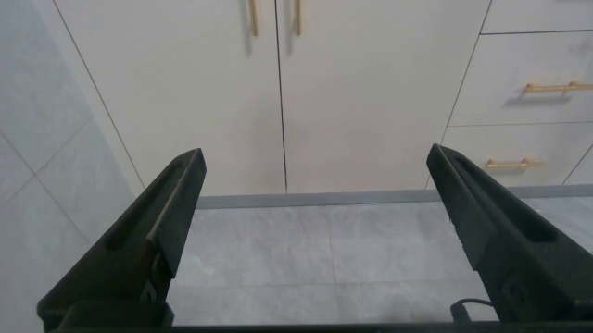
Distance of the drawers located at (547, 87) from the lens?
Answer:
0.709 meters
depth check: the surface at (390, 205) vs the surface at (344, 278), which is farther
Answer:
the surface at (390, 205)
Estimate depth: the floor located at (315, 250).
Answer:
0.887 meters
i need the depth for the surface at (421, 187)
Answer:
0.906 meters
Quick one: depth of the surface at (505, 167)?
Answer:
0.871 meters
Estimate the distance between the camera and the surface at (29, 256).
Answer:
0.519 meters
